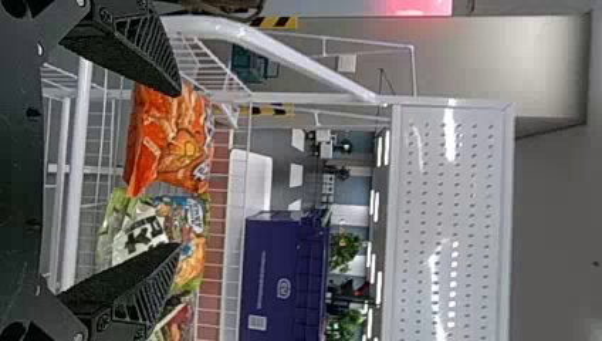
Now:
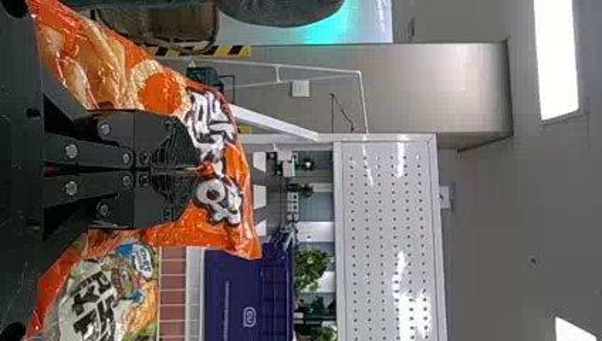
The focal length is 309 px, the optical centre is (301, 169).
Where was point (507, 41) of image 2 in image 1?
[590, 14]
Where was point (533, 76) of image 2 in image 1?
out of view
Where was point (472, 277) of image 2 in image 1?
[518, 275]
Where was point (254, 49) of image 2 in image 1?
[301, 20]
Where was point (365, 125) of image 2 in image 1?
hidden
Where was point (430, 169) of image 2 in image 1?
[505, 142]
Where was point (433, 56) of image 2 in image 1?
[500, 30]
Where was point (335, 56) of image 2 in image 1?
[387, 29]
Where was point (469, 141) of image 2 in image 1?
[530, 127]
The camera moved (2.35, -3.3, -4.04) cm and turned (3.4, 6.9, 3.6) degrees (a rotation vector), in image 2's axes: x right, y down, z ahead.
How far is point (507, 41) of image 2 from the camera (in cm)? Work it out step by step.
Same point in image 1: (590, 14)
Lens distortion: small
Without the rotation = (590, 14) rotated by (-3.4, -6.9, -3.6) degrees = (513, 35)
Shift in x = 513 − 507 = 6 px, too small to triangulate
Estimated depth ≈ 226.6 cm
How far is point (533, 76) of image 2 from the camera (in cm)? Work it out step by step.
Same point in image 1: out of view, so can't triangulate
Estimated depth ≈ 201.4 cm
